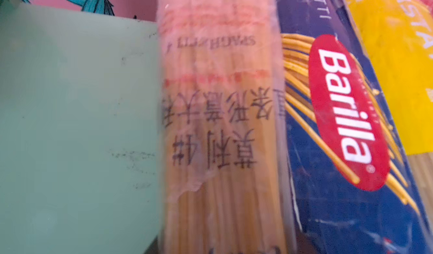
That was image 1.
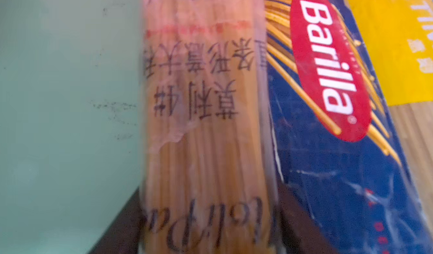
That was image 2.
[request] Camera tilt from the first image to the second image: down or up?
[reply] down
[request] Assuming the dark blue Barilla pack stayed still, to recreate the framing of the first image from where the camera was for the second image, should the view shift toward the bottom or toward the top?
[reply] toward the top
